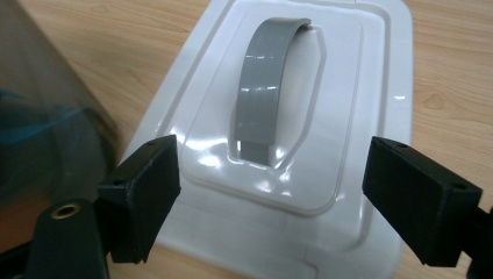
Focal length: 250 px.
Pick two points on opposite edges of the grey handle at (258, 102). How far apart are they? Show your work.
Real span ≈ 9.0 cm
Edges: (243, 158), (282, 20)
Apparent span = √((282 - 243)² + (158 - 20)²) = 143 px
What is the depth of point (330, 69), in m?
0.19
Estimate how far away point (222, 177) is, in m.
0.16
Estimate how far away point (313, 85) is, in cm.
18.5
